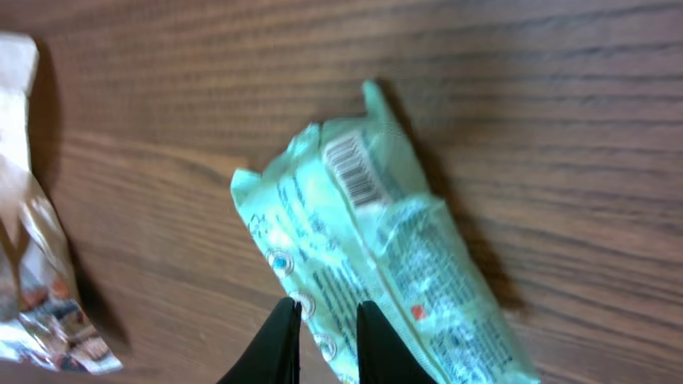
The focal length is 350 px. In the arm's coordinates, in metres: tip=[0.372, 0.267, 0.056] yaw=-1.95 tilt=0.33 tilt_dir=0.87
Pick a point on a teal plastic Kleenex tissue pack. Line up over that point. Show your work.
Teal plastic Kleenex tissue pack: at (352, 227)
Where the gripper would land: (354, 284)
Offset right in the picture: about -0.001 m
Offset up in the picture: about 0.019 m
Picture right, in the arm's axes = (cos(yaw), sin(yaw)) = (cos(-1.95), sin(-1.95)) = (-0.370, -0.929)
Picture up, in the arm's axes = (-sin(yaw), cos(yaw)) = (0.929, -0.370)
Move = offset right * picture right + offset up * picture up = -0.001 * (-0.370, -0.929) + 0.019 * (0.929, -0.370) = (0.018, -0.006) m
Goal = tip + move = (0.372, 0.267) + (0.018, -0.006) = (0.390, 0.261) m
Length of the move = sqrt(0.018^2 + (-0.006)^2) = 0.019 m
Lined up to begin with (within 0.02 m)? 0.019 < 0.02, so yes
